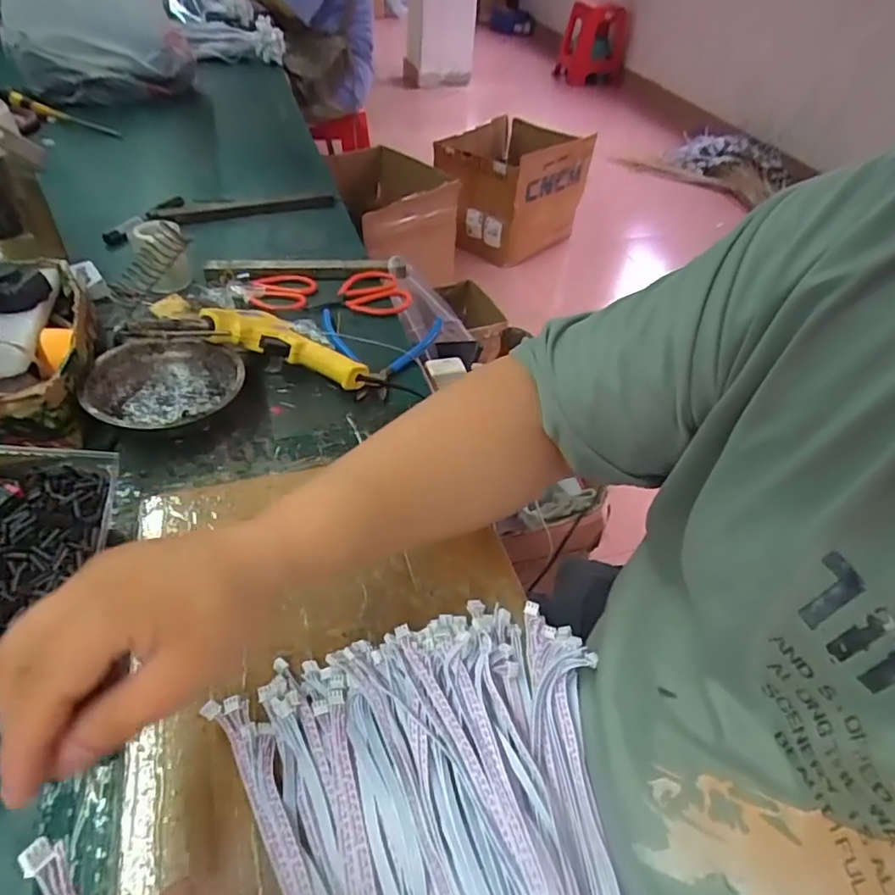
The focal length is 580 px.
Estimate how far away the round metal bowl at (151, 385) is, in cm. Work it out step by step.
Edges: (82, 385), (243, 385)
Physical span across the line of sight ≈ 14.5 cm
Span in pixels = 243 - 82 = 161 px
Distance = focal length * physical span / span in pixels = 580 * 14.5 / 161 = 52.2 cm
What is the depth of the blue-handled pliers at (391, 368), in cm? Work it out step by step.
Edges: (321, 320), (442, 332)
Physical span across the line of sight ≈ 12.4 cm
Span in pixels = sqrt((442 - 321)^2 + (332 - 320)^2) = 122 px
Distance = focal length * physical span / span in pixels = 580 * 12.4 / 122 = 59.0 cm
